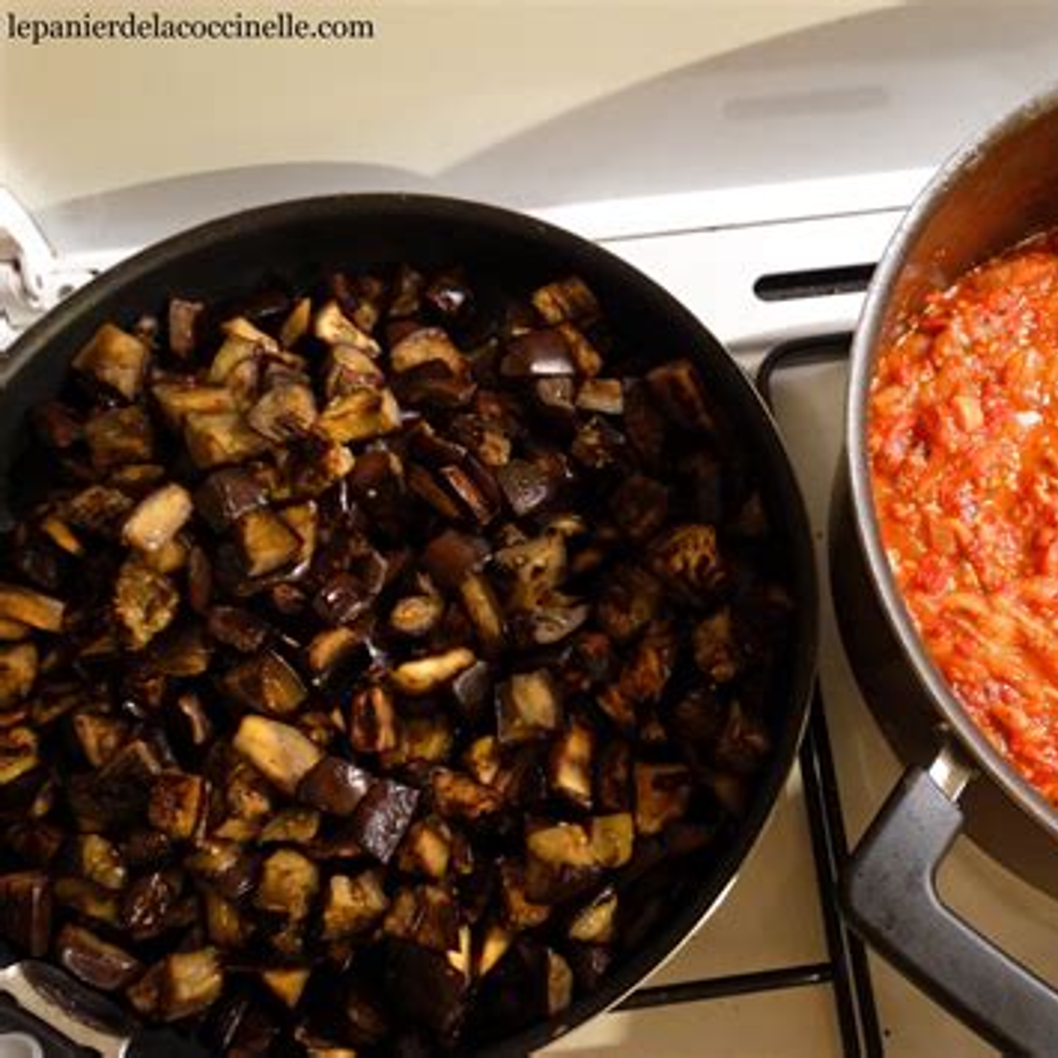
Prompt: Roughly how long would you say the eggplant piece at (424, 987) is?
Response: That's around 1.2 inches.

Prompt: Please, the length of the diced fried eggplant at (180, 984)?
Response: Roughly 1.0 inches.

Prompt: Depth reading at the diced fried eggplant at (180, 984)?
Response: Estimated at 22.7 inches.

Prompt: Would a ruler show the diced fried eggplant at (180, 984) as wider than 0.27 inches? Yes or no?
Response: Yes

